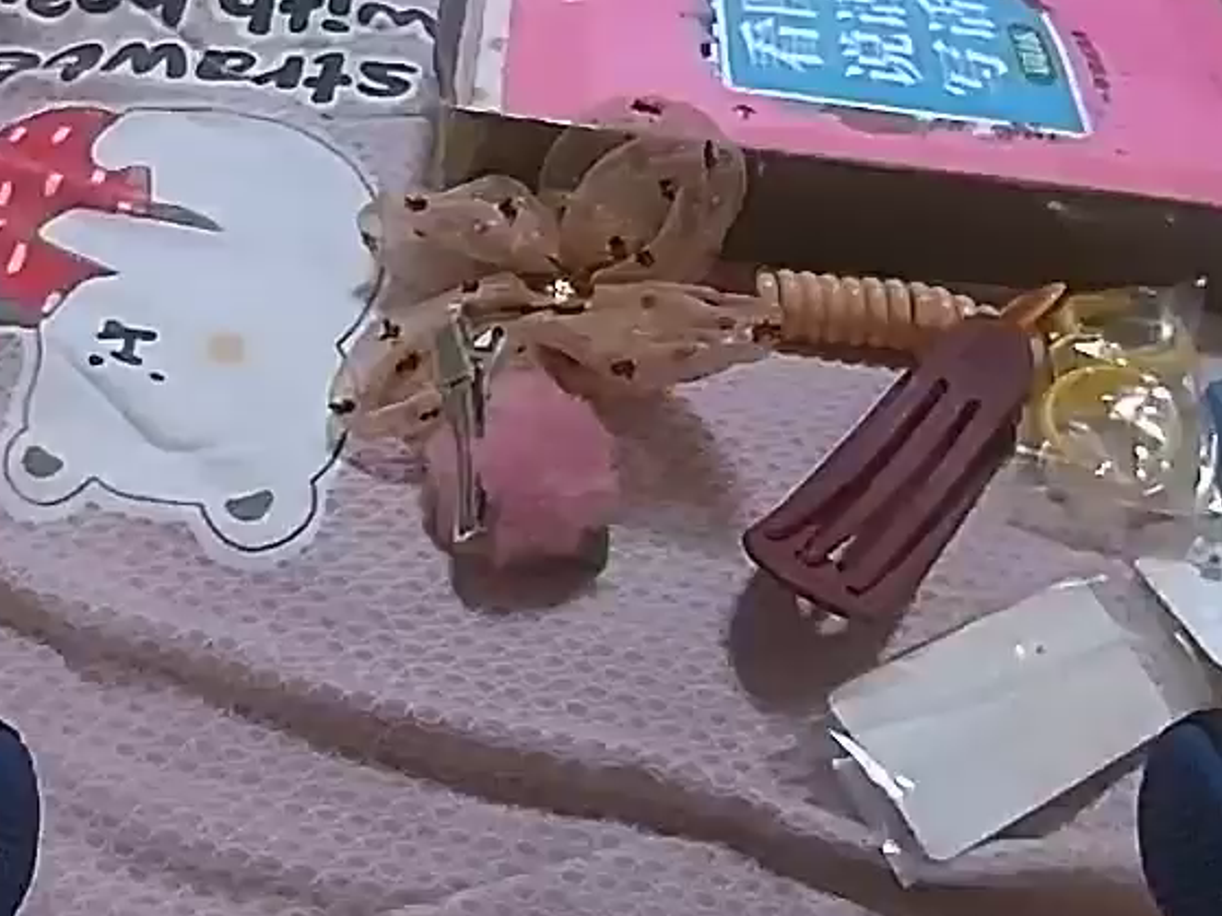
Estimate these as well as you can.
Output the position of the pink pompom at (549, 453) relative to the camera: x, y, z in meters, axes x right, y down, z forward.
(-0.005, 0.018, 0.266)
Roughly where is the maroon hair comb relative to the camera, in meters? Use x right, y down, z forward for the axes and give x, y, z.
(0.072, 0.026, 0.291)
